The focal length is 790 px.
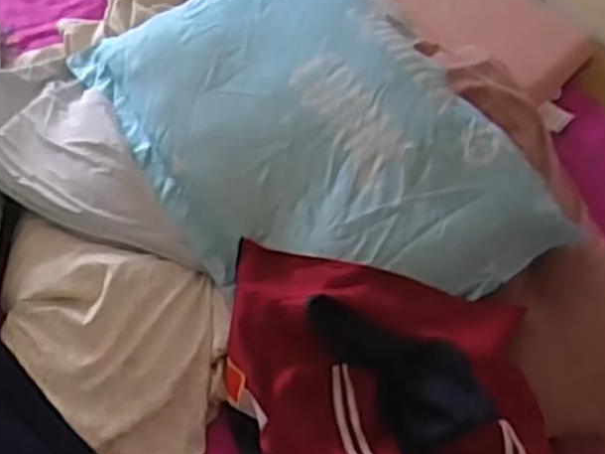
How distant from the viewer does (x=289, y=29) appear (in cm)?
123.3

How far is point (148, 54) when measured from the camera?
1218 mm

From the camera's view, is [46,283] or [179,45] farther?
[179,45]

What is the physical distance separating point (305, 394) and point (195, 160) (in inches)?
14.53

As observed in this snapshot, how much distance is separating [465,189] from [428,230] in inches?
3.01

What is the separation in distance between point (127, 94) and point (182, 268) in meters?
0.298

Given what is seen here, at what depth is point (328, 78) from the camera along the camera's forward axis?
1.181 metres

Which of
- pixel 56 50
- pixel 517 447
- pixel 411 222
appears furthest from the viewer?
pixel 56 50

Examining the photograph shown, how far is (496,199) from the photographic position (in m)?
1.091

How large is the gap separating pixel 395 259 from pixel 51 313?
47.2 centimetres

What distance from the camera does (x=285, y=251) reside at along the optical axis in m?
1.121

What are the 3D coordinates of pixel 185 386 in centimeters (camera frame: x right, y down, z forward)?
(-15.9, 21.8, 107.8)

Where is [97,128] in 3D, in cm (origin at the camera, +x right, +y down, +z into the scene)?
(-30.6, -14.7, 117.2)

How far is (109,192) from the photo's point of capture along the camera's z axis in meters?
1.114

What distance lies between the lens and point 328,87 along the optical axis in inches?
46.22

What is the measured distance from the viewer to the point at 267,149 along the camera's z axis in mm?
1131

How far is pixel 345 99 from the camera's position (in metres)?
1.163

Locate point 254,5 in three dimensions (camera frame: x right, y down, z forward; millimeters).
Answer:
(-77, -354, 1264)

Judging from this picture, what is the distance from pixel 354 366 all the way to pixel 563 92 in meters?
0.708

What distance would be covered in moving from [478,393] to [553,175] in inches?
15.65

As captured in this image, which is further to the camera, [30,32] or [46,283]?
[30,32]

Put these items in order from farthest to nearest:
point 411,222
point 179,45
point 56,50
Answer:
1. point 56,50
2. point 179,45
3. point 411,222

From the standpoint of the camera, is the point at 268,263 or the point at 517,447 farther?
the point at 268,263
